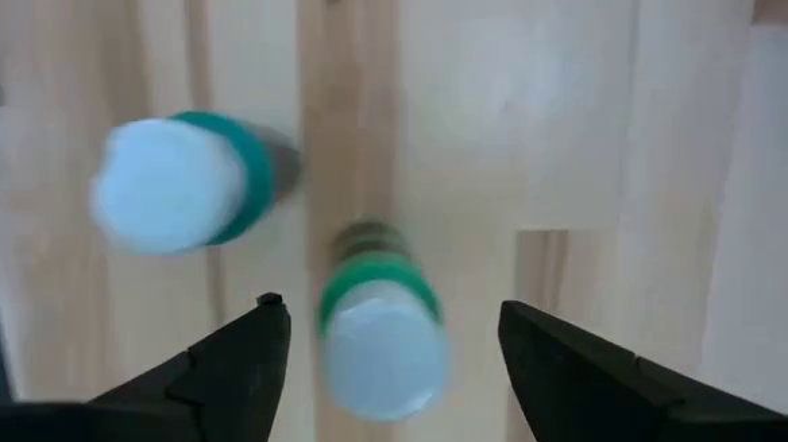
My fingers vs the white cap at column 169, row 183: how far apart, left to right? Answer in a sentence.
The off-center distance of the white cap at column 169, row 183 from the gripper centerline is 4.7 cm left.
